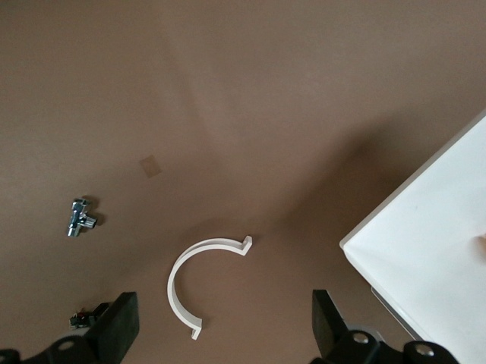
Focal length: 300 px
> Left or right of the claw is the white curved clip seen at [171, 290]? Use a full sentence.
The lateral correction needed for the white curved clip seen at [171, 290] is to the left.
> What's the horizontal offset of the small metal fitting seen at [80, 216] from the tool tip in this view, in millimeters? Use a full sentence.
Measured sideways from the fingers, the position of the small metal fitting seen at [80, 216] is 236 mm left.
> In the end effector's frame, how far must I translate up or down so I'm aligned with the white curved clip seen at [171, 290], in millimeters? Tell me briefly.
Move 132 mm down.
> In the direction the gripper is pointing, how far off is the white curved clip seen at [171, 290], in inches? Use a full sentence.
Only counting the approach direction, the white curved clip seen at [171, 290] is forward of the fingertip plane by 12 in.
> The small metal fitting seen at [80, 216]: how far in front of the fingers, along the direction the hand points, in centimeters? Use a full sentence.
For the fingertips to be even with the small metal fitting seen at [80, 216], the arm must advance 27 cm.
